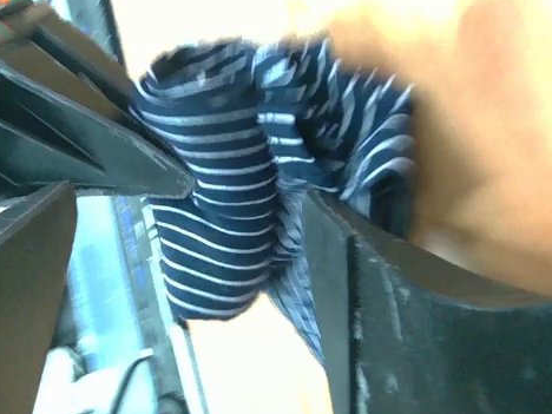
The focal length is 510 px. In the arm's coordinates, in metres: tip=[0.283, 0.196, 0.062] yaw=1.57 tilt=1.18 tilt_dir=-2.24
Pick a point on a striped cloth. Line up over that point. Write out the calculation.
Striped cloth: at (280, 125)
Where the gripper would land: (282, 177)
Offset right in the image ≈ 0.007 m
Offset up in the image ≈ 0.020 m
Image right, in the arm's axes = (cos(yaw), sin(yaw)) = (cos(1.57), sin(1.57)) = (0.001, 1.000)
Image up, in the arm's axes = (-sin(yaw), cos(yaw)) = (-1.000, 0.001)
Move = offset right × image right + offset up × image up = 0.007 × (0.001, 1.000) + 0.020 × (-1.000, 0.001) = (-0.020, 0.007) m
Goal = tip + move = (0.283, 0.196) + (-0.020, 0.007) = (0.263, 0.203) m
Length of the move = √((-0.020)² + 0.007²) = 0.021 m
Lined up already (within 0.02 m)? 0.021 ≥ 0.02, so no
